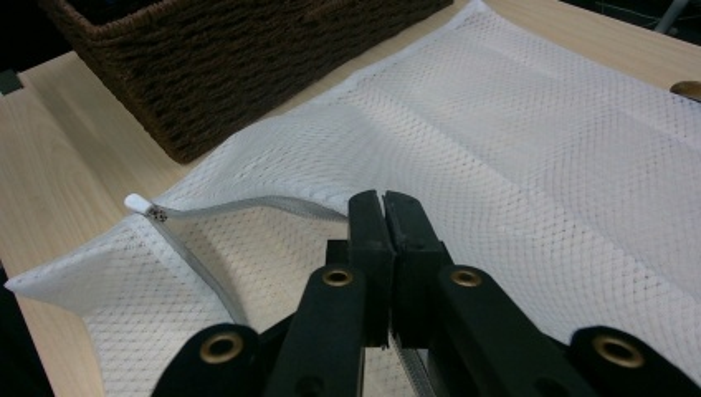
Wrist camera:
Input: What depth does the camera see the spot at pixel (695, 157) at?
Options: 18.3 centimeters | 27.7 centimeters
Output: 27.7 centimeters
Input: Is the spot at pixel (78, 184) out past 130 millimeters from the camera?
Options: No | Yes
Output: Yes
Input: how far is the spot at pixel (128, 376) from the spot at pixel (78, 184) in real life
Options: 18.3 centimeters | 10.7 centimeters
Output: 18.3 centimeters
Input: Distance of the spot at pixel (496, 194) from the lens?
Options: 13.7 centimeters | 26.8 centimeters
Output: 26.8 centimeters
